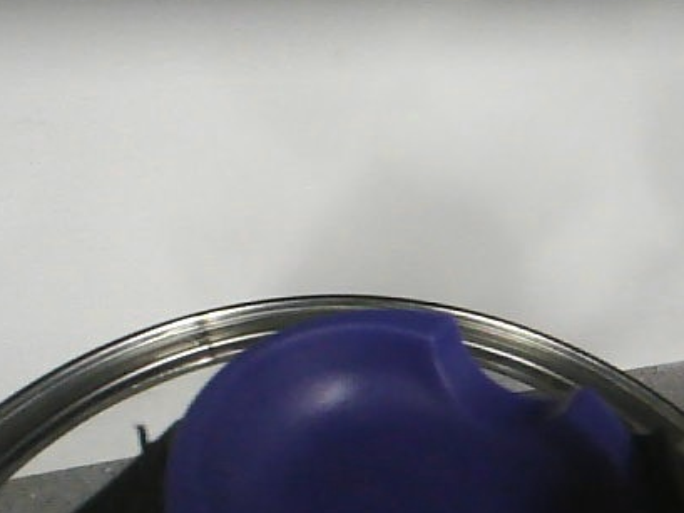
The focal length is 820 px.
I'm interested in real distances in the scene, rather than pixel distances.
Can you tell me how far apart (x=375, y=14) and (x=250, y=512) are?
0.301 metres

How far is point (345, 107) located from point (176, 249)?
107 millimetres

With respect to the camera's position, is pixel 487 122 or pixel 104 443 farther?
pixel 104 443

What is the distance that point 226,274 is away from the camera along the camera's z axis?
42.2cm

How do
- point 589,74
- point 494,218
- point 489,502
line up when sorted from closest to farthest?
point 489,502
point 589,74
point 494,218

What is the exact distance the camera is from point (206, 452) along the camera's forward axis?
0.314 feet

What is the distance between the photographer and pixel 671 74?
416 mm

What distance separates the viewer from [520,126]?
0.412 m

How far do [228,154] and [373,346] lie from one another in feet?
0.944

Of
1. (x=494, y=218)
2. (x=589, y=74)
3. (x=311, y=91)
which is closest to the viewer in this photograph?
(x=311, y=91)

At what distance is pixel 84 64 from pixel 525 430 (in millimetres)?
293

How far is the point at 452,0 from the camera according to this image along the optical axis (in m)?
0.366

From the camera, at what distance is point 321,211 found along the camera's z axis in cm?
41.3

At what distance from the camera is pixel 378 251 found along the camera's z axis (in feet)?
1.432

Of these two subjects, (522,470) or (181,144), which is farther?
(181,144)

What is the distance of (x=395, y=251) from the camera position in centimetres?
43.9

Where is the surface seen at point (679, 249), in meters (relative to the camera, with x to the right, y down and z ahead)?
(0.206, -0.004, 0.488)

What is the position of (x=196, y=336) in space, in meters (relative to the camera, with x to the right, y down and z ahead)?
(-0.031, 0.017, 0.180)

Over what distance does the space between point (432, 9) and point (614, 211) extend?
17.0cm

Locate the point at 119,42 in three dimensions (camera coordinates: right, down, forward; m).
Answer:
(-0.089, -0.087, 0.344)

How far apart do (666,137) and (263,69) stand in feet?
0.737

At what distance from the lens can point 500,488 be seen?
97 mm
